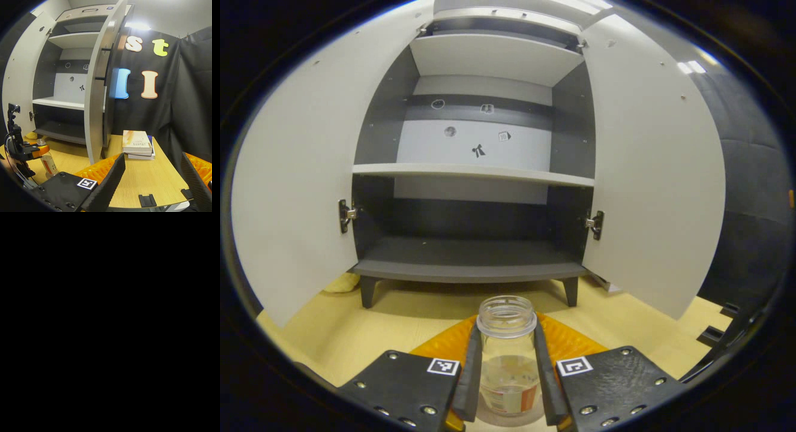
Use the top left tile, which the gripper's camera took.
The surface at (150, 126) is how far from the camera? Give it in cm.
105.6 cm

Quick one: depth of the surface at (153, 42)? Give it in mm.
996 mm

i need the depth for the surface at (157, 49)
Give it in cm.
100.2 cm

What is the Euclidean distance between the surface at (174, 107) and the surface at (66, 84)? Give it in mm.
1029 mm

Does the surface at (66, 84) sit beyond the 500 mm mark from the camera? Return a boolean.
true

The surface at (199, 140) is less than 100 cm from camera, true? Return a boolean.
true

